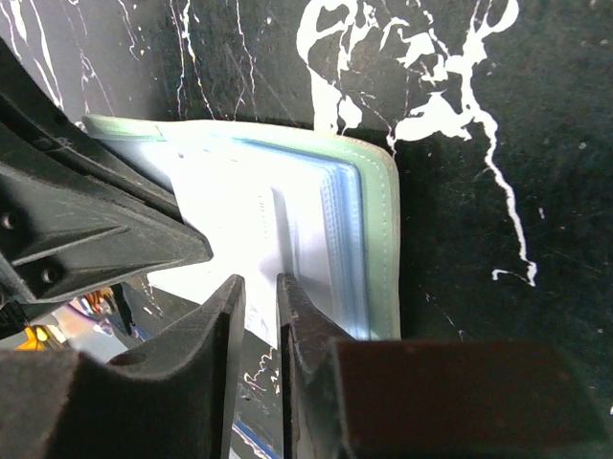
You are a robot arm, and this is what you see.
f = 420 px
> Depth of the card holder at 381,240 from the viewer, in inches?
4.8 in
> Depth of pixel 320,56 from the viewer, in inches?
4.5 in
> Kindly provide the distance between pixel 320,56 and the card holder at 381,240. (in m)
0.054 m
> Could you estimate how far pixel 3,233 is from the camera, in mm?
155 mm
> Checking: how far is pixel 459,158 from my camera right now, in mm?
103 mm
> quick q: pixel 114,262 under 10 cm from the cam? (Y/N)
N
